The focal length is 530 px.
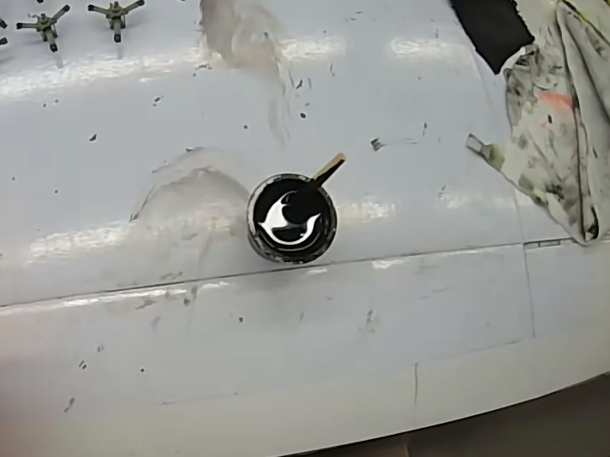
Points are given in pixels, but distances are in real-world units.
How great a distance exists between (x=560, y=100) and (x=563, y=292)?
0.13m

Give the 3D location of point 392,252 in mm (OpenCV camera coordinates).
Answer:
(45, 11, 268)

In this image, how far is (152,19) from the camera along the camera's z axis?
0.849 feet

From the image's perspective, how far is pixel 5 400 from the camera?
20.3 cm

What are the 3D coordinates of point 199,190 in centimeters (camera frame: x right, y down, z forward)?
(-4.9, -1.8, 24.6)

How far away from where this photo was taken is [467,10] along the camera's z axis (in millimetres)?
316

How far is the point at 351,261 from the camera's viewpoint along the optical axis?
0.26 metres

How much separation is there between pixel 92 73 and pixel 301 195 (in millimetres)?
123

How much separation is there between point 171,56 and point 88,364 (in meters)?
0.16

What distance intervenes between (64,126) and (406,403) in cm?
22.0

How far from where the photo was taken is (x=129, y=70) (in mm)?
249

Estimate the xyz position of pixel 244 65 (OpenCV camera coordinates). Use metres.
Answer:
(-0.028, -0.085, 0.266)

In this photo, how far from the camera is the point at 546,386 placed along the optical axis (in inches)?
11.17

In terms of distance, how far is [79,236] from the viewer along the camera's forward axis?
22.6cm

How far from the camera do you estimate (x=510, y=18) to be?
1.082 feet

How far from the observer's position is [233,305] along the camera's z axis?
0.789 feet

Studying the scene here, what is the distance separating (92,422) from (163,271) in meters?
0.08
